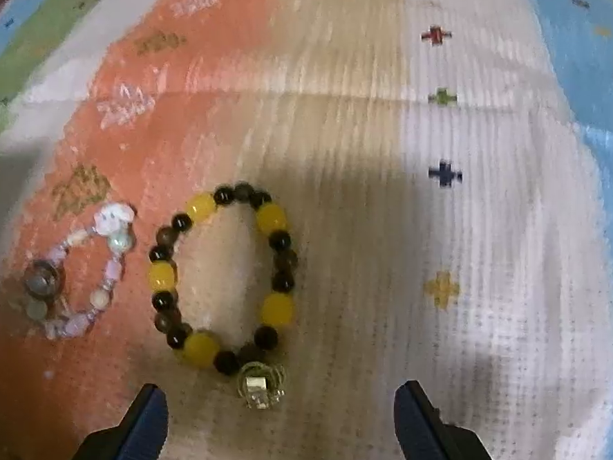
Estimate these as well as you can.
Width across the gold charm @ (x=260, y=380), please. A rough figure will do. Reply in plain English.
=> 2 cm wide.
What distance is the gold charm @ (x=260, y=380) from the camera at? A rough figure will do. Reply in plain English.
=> 16 cm, roughly.
